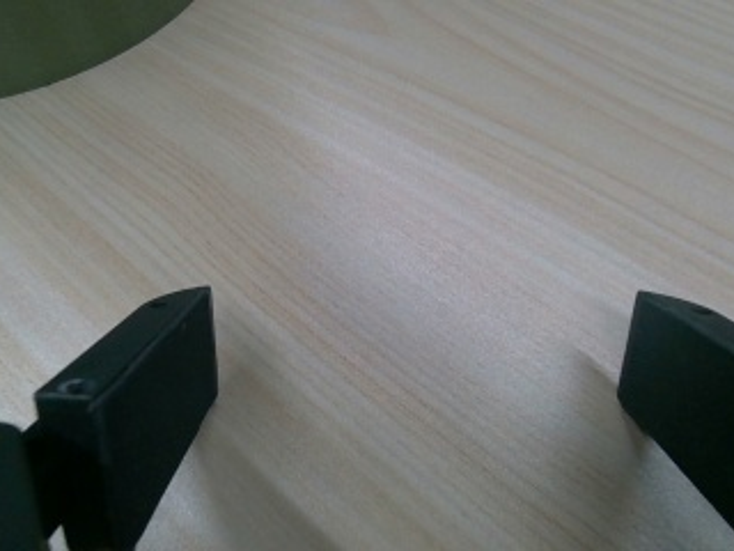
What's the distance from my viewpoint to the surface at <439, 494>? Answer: about 9.5 centimeters
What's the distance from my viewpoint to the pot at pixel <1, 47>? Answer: about 13.5 centimeters
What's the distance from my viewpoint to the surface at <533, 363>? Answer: about 10.7 centimeters
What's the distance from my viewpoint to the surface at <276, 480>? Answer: about 9.6 centimeters
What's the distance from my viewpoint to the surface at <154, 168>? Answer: about 13.3 centimeters
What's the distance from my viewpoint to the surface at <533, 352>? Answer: about 10.8 centimeters
